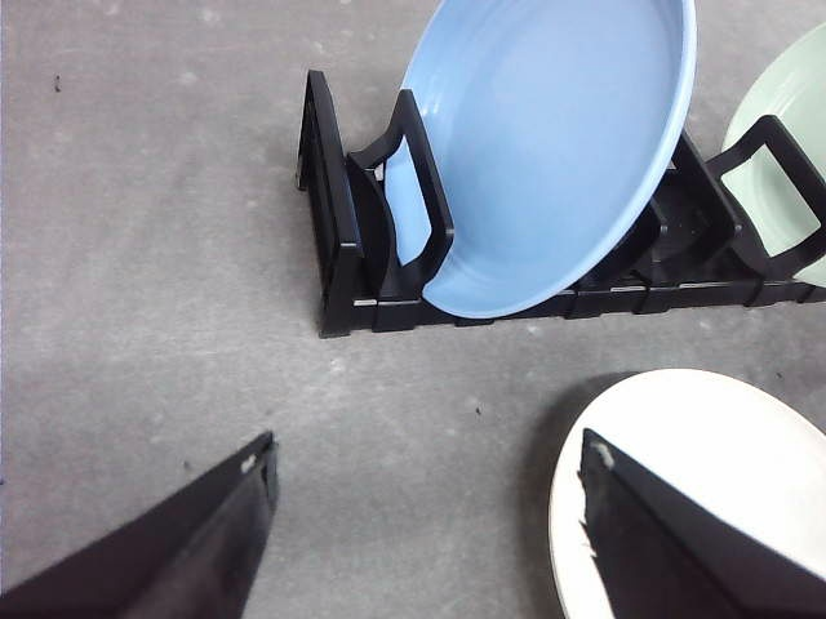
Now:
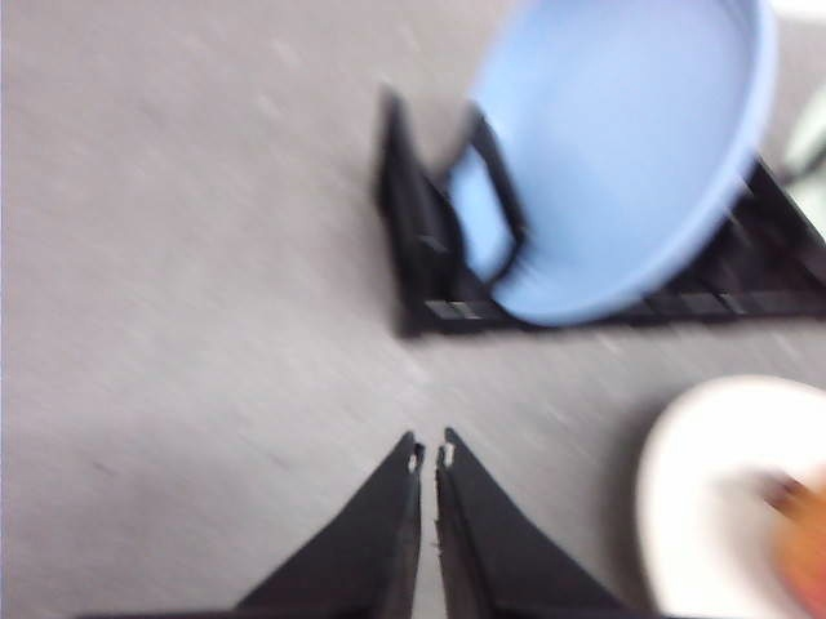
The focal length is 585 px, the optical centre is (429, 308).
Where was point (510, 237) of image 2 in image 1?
[432, 232]
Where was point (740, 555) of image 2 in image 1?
hidden
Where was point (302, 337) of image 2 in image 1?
[219, 332]
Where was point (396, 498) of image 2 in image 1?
on the gripper
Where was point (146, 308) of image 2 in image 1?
[50, 304]
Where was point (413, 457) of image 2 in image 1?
on the gripper
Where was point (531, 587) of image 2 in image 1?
on the gripper
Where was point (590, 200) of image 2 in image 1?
[515, 192]
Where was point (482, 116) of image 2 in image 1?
[408, 101]
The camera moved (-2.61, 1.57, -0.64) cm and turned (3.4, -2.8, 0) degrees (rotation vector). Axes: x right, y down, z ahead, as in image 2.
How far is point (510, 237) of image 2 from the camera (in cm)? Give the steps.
Same point in image 1: (432, 232)
Lens distortion: small
Corrected for the turn = (432, 232) rotated by (-3.4, 2.8, 0) degrees = (461, 267)
Parallax in x = 461 − 510 = -49 px
Pixels from centre = 461 − 429 = 32 px
Depth = (focal length × move right − pixels from centre × move ahead) / parallax = (585 × (-2.61) − 32 × (-0.64)) / (-49) = (-1526.85 − (-20.48)) / (-49) = -1506.37 / (-49) = 30.7 cm
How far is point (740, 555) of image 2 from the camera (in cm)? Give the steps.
Same point in image 1: hidden, so can't triangulate
Depth by eye ≈ 29.2 cm
